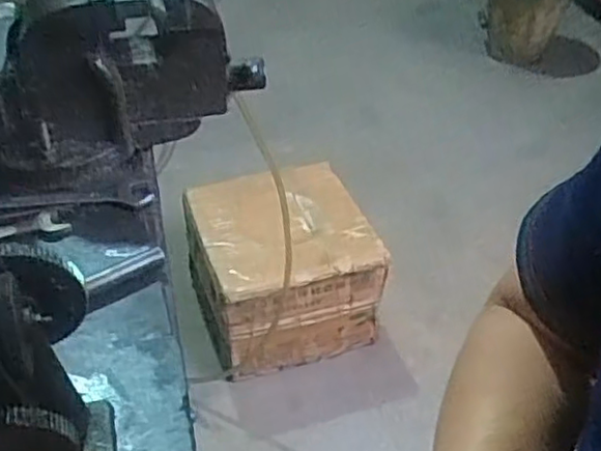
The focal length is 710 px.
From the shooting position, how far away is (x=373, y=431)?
1.151 m

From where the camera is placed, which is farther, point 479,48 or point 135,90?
point 479,48

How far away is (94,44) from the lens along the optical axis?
590 mm

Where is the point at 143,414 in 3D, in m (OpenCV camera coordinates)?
(-0.102, 0.122, 0.449)

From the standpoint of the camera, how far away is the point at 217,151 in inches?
68.83

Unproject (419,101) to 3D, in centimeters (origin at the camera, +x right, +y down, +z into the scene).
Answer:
(34.0, -35.6, 206.8)

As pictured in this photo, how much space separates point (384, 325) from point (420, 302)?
0.280 ft

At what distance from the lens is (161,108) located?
0.657m

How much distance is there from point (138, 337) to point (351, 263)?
0.670 m

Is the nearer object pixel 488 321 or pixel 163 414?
pixel 488 321

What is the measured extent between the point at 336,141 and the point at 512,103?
59.1 centimetres

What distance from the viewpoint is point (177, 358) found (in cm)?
49.3

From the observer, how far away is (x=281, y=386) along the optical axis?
3.966ft

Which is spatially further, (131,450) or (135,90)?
(135,90)

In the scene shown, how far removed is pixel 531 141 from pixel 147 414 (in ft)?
6.040

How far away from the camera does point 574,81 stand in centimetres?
219.3

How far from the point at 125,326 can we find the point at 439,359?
86.5cm

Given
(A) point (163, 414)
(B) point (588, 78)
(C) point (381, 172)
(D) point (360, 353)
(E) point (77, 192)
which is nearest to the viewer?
(A) point (163, 414)

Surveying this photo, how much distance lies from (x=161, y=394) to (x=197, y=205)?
77.3cm

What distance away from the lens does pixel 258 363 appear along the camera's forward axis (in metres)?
1.195

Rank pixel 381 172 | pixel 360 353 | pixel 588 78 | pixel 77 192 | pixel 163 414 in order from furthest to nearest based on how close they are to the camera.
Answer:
pixel 588 78, pixel 381 172, pixel 360 353, pixel 77 192, pixel 163 414

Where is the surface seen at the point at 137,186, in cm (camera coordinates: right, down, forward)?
(-14.6, -3.5, 63.0)

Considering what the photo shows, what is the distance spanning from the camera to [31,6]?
555mm
